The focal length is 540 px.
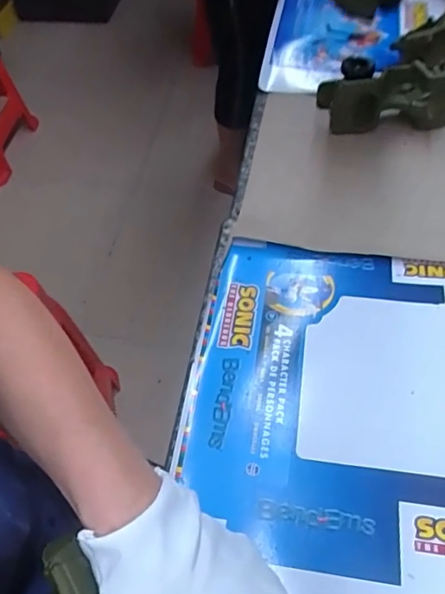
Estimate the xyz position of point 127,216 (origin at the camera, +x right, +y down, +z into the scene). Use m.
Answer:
(-0.364, -0.306, 2.075)

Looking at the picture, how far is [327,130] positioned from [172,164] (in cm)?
116.3

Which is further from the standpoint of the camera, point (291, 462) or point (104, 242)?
point (104, 242)

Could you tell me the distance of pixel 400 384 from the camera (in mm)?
531

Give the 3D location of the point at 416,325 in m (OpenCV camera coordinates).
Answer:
(0.205, 0.030, 0.571)

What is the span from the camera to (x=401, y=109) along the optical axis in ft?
2.511

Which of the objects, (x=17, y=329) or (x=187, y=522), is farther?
(x=17, y=329)

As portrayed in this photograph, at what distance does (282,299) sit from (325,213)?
7.60 inches

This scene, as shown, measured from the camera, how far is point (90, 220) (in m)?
2.126

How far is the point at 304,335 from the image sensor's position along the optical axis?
1.885ft

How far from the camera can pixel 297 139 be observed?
31.04 inches

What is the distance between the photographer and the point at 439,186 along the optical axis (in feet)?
2.324

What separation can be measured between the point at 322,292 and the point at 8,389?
0.403m

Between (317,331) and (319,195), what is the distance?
0.844ft

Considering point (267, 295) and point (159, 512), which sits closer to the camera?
point (159, 512)

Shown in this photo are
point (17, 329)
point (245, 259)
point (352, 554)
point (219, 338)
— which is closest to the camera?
point (17, 329)

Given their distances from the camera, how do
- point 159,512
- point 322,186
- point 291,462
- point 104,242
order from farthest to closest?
point 104,242
point 322,186
point 291,462
point 159,512

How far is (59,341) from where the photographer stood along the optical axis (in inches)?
11.96

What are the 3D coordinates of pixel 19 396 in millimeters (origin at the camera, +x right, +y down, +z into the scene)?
(-103, 51, 269)

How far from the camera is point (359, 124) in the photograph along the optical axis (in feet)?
2.491

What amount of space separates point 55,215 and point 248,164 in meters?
1.536

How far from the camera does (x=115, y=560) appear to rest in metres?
0.219

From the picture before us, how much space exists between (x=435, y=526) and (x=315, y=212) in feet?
1.433
